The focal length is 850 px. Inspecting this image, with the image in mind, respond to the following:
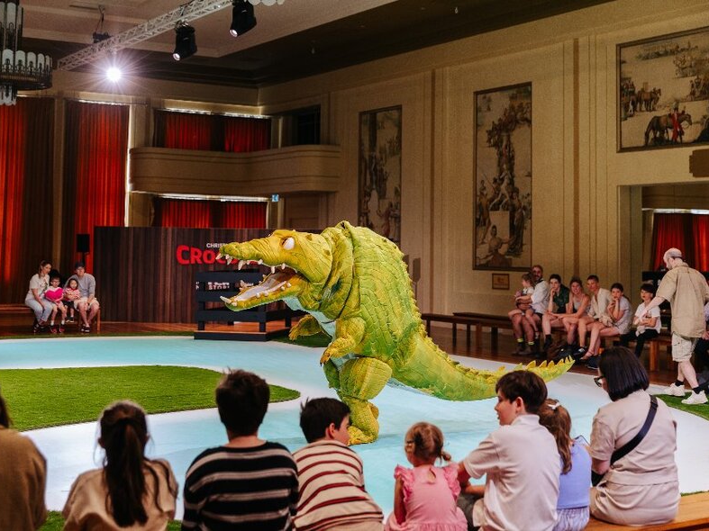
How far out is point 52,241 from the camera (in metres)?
18.8

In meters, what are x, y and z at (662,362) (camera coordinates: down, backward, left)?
(1.31, -11.57, -4.18)

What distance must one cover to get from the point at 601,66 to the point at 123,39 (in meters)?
8.38

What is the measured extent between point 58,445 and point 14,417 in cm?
106

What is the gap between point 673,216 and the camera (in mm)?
18045

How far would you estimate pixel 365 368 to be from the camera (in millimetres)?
5976

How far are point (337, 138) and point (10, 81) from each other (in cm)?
849

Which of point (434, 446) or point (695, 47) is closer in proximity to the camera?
point (434, 446)

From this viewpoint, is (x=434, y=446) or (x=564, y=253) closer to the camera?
(x=434, y=446)

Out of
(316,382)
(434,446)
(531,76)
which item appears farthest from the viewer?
(531,76)

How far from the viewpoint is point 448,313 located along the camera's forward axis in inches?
646

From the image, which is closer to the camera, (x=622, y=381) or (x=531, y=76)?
(x=622, y=381)

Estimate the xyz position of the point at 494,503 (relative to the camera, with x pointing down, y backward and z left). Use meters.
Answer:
(0.92, -3.28, -0.54)

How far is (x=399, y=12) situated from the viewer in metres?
15.7

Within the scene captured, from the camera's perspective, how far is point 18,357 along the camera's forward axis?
1086cm

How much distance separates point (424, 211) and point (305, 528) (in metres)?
14.2

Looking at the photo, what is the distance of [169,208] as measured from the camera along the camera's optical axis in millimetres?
20277

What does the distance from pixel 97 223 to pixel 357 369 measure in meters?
14.6

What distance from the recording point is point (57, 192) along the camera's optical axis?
62.1 feet

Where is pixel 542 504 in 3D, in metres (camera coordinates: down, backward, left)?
(0.91, -3.23, -0.71)

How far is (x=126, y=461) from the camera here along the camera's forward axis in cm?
243

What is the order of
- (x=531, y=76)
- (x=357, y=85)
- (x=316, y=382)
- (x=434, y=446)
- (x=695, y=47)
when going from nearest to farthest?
(x=434, y=446) < (x=316, y=382) < (x=695, y=47) < (x=531, y=76) < (x=357, y=85)

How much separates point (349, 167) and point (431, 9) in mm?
4379
